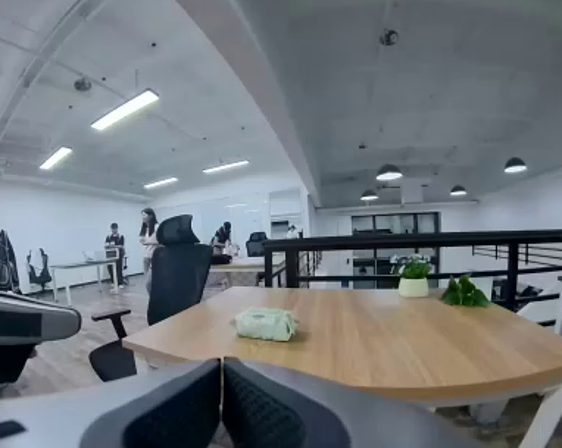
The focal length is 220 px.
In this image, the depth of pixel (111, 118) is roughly 236.1 cm.
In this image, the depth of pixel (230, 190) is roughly 605.7 cm.
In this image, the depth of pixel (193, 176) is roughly 609.0 cm.
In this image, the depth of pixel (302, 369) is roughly 40.1 cm.
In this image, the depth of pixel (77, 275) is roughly 374.3 cm.
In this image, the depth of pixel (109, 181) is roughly 514.0 cm.
